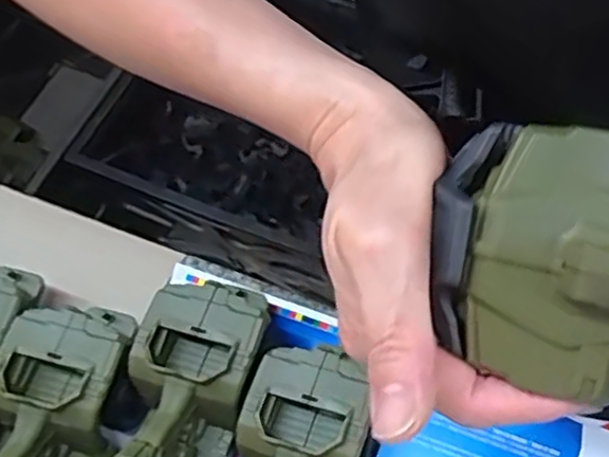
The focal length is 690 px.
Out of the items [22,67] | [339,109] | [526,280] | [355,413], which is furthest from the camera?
[22,67]

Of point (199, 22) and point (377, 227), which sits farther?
point (199, 22)

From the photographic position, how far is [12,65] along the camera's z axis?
4.928 ft

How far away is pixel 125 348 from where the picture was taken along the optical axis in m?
0.475

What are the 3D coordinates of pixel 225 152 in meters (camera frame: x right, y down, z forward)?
(-0.117, -0.120, 1.209)

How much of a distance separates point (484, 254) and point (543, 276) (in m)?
0.019

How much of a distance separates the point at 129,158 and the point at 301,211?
282 mm

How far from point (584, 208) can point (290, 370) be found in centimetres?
28.4

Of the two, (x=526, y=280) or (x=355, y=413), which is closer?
(x=526, y=280)

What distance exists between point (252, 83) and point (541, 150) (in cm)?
10.8

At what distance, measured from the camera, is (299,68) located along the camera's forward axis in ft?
0.808

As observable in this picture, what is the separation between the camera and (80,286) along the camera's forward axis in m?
1.334

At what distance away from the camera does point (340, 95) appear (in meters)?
0.236

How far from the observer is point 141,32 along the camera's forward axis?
28.8cm

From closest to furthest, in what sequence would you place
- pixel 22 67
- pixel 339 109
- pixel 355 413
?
pixel 339 109
pixel 355 413
pixel 22 67

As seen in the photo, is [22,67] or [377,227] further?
[22,67]

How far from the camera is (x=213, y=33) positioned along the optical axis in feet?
0.857

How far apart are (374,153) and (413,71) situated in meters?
0.066

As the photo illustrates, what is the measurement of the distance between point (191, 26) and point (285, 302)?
287mm

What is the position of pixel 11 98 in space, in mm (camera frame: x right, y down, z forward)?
(-538, -240, 1523)

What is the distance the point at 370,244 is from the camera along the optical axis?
196 mm

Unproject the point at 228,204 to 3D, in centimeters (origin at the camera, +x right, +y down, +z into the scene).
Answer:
(-10.9, -3.5, 116.6)

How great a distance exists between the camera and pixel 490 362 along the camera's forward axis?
0.651ft
